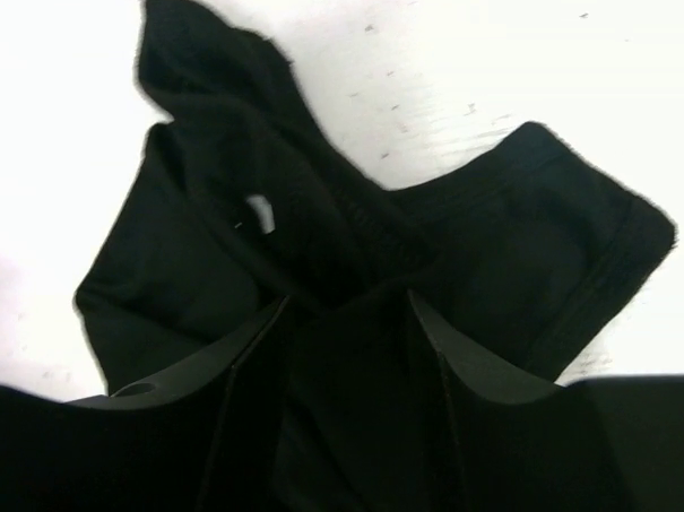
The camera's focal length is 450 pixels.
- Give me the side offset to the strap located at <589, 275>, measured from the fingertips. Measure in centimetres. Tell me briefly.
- Taken left-right from the claw, the strap located at <589, 275> is located 7.7cm right.
